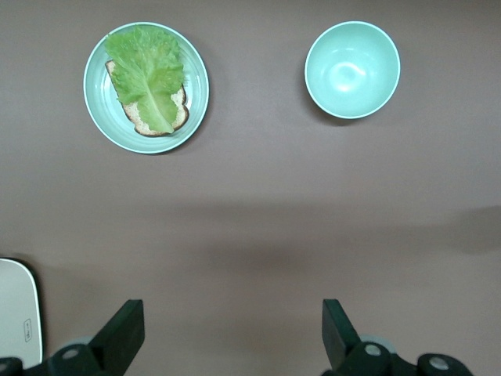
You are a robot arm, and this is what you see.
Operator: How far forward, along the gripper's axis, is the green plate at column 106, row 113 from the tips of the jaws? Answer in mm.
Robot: Looks like 341 mm.
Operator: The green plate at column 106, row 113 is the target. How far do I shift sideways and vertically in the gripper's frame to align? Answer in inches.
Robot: It's 9 in to the left and 6 in up in the gripper's frame.
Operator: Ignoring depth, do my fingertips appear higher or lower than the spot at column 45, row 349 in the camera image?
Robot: The fingertips are higher in the camera image.
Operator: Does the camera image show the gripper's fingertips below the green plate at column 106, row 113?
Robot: Yes.
